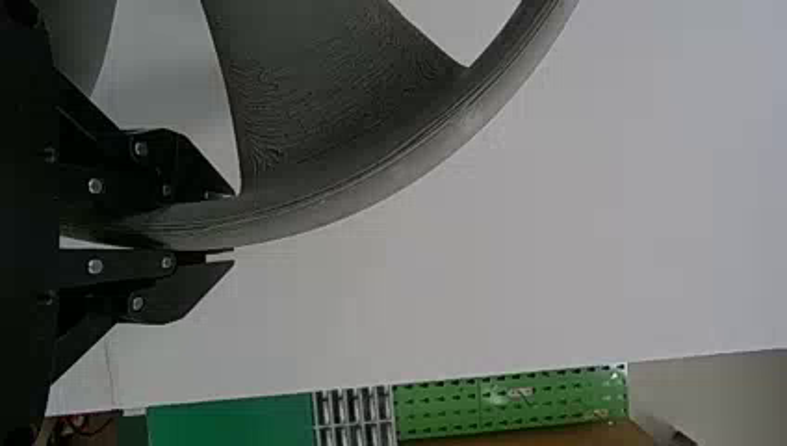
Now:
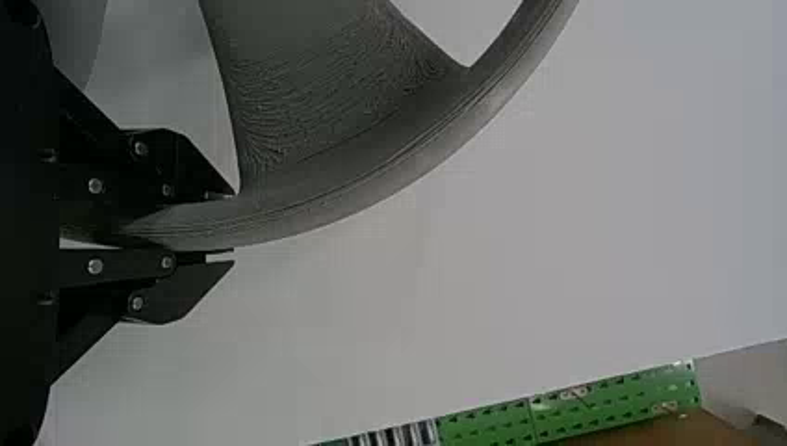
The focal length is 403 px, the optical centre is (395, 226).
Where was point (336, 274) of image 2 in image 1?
[336, 277]
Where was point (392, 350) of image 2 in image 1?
[367, 335]
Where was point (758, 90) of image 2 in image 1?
[645, 191]
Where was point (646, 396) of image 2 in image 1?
[582, 403]
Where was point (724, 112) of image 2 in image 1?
[621, 202]
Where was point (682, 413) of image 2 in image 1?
[610, 420]
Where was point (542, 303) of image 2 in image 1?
[476, 317]
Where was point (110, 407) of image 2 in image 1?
[161, 348]
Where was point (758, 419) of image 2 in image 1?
[676, 434]
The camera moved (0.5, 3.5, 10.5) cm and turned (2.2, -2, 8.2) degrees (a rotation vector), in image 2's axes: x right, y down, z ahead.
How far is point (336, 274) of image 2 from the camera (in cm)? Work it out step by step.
Same point in image 1: (336, 277)
Lens distortion: small
Without the rotation = (336, 277) rotated by (-2.2, 2, -8.2) degrees = (359, 299)
Shift in y = 299 - 274 = 25 px
Pixels from centre = 299 - 226 = 73 px
Depth = (focal length * move down - pixels from centre * move ahead) / shift = (403 * 3.5 - 73 * 10.5) / 25 = (1410.5 - 766.5) / 25 = 644 / 25 = 25.8 cm
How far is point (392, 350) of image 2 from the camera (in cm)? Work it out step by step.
Same point in image 1: (367, 335)
Lens distortion: small
Without the rotation = (367, 335) rotated by (-2.2, 2, -8.2) degrees = (398, 354)
Shift in x = 398 - 392 = 6 px, too small to triangulate
Estimated depth ≈ 25.5 cm
